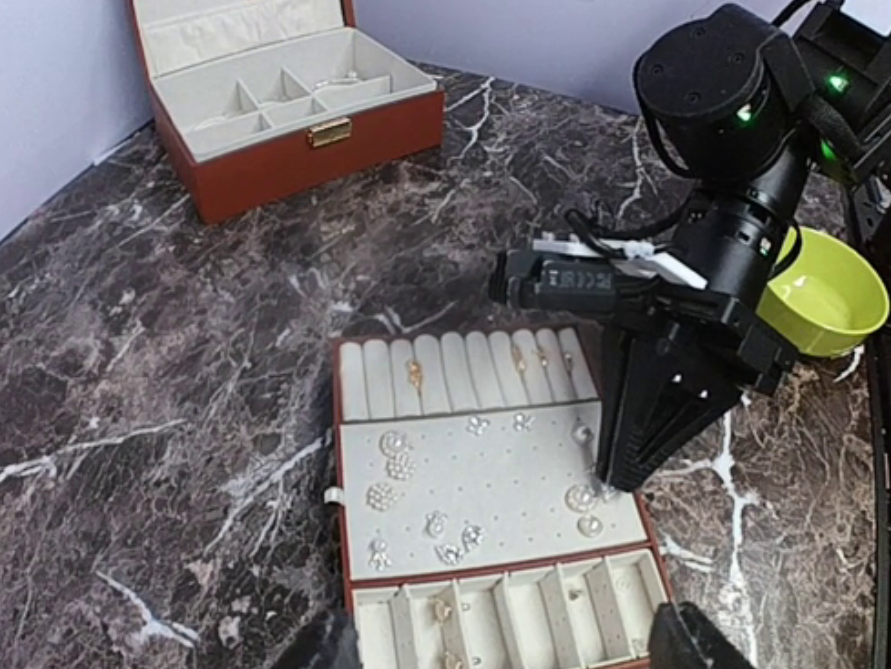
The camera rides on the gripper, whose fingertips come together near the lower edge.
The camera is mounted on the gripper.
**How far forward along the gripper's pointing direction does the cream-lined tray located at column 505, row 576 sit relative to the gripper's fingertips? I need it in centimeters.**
13.8

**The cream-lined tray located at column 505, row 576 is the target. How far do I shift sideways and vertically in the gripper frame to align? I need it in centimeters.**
0.2 to the right, 14.1 down

